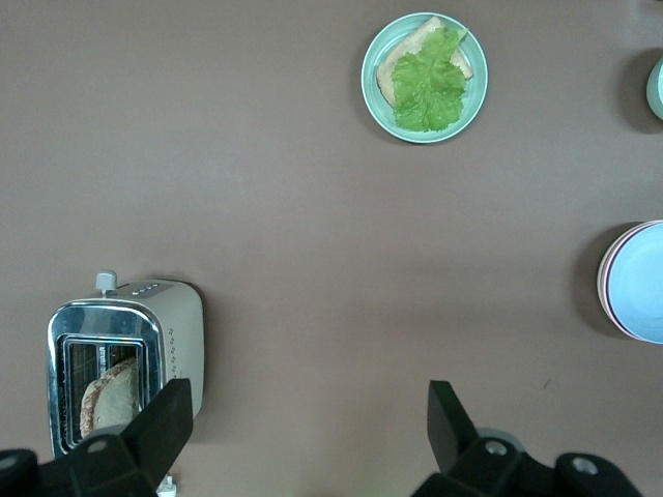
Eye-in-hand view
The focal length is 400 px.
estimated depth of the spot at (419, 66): 61.2 cm
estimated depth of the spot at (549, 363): 69.8 cm
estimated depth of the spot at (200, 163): 66.5 cm
